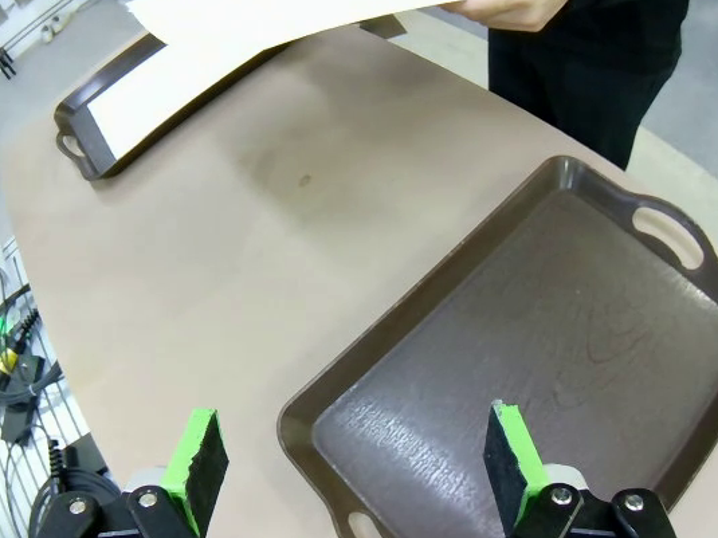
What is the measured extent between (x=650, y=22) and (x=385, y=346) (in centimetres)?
50.5

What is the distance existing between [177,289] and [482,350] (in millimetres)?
349

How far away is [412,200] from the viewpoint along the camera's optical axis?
19.86 inches

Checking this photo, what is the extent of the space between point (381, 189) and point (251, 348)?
0.709 ft

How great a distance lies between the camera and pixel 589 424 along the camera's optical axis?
34.4cm

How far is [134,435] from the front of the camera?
465 millimetres

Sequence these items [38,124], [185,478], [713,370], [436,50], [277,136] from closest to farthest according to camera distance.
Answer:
[185,478] < [713,370] < [277,136] < [38,124] < [436,50]

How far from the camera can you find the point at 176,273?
55.7cm

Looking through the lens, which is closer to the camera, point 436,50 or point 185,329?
point 185,329

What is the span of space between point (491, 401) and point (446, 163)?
0.261 m

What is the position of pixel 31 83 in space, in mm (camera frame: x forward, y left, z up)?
(2706, 2270, 1304)

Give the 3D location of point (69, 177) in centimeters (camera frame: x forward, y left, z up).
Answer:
(72.2, 49.1, 15.7)

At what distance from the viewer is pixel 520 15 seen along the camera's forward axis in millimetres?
382

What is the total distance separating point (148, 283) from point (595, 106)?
66.5 centimetres

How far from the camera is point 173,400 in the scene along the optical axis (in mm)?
474

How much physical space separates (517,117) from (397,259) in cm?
22.1

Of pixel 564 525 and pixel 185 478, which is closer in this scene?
pixel 564 525

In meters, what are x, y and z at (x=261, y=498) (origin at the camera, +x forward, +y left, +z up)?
(0.398, 0.086, -0.204)

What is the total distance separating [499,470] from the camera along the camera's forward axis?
0.115 metres

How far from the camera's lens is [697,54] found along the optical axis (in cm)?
159.5

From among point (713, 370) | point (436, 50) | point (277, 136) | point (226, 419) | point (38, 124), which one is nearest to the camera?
point (713, 370)

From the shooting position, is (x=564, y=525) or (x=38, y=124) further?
(x=38, y=124)

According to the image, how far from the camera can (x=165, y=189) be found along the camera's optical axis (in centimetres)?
63.4
